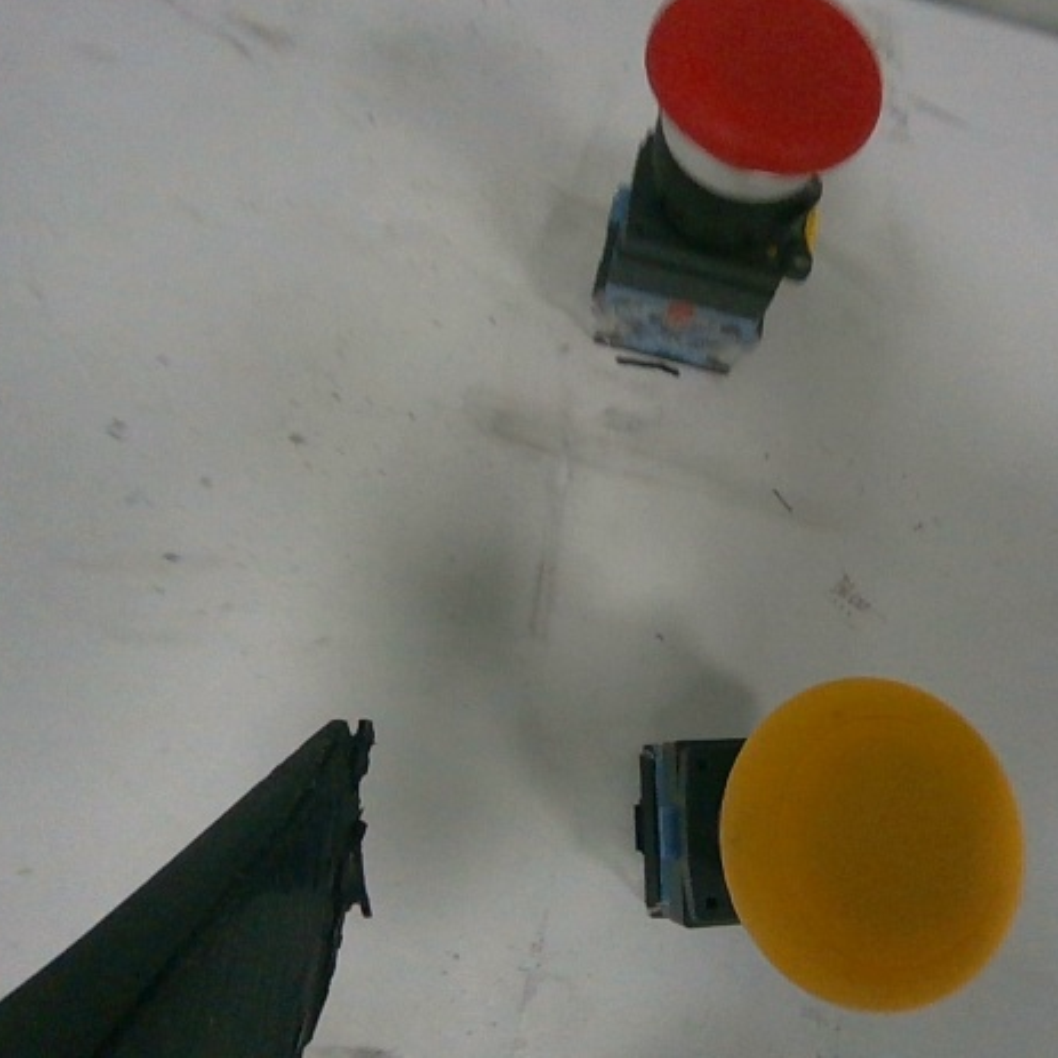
Does the yellow button at (874, 839) measure less than 2 centimeters from side to side? (yes/no) Answer: no
Roughly how far is the yellow button at (874, 839) from the red-capped button at (762, 71) in the actual scene? Use a full sentence. Answer: The distance of the yellow button at (874, 839) from the red-capped button at (762, 71) is about 11.5 centimeters.
From where the camera stands, is the yellow button at (874, 839) or the red-capped button at (762, 71) closer? Use a full sentence. Answer: Checking the yellow button at (874, 839) against the red-capped button at (762, 71), the one with less depth is the yellow button.
